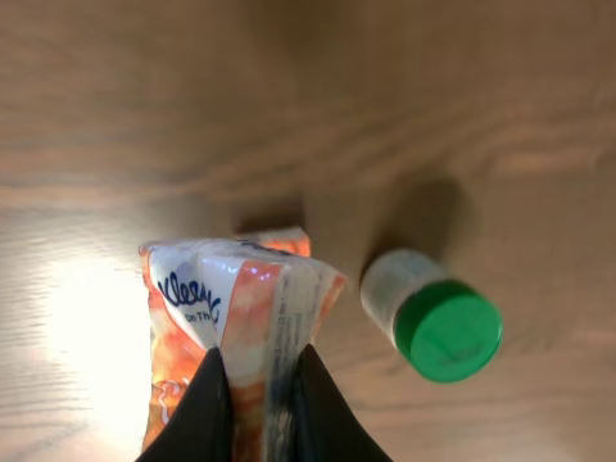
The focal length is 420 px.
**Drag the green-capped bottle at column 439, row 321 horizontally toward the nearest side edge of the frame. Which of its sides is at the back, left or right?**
Left.

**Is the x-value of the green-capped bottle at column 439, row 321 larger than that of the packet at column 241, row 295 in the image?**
Yes.

